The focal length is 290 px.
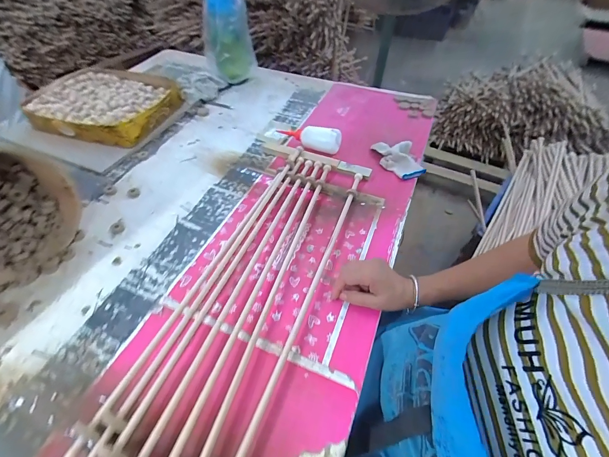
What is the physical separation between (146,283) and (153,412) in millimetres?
213

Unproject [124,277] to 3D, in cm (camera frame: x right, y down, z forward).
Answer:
(-32.6, 8.8, 53.0)

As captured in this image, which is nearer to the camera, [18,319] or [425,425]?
[425,425]

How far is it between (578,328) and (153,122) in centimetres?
91.2

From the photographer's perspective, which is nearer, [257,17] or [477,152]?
[257,17]

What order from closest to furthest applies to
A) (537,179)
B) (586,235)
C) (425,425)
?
(586,235)
(425,425)
(537,179)

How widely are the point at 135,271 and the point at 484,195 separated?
1561mm

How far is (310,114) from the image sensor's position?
89.4 centimetres

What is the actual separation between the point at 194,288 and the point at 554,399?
0.483 m

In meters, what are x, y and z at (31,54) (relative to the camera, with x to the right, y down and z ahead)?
(-1.703, -1.084, 1.824)

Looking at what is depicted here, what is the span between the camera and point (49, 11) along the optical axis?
183.8cm

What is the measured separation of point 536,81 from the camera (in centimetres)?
134.8

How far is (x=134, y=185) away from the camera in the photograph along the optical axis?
680 millimetres

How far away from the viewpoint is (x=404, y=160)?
702 millimetres

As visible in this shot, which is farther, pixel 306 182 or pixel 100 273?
pixel 306 182

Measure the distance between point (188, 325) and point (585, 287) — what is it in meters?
0.478

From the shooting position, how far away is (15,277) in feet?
1.674

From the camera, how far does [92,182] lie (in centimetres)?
70.8

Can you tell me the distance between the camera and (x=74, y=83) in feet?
2.916

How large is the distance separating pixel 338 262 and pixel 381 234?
11.4 centimetres

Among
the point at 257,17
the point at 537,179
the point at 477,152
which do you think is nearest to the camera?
the point at 537,179

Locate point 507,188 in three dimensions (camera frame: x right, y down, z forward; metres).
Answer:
(0.698, -0.139, 1.006)

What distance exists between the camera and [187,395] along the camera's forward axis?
0.415m
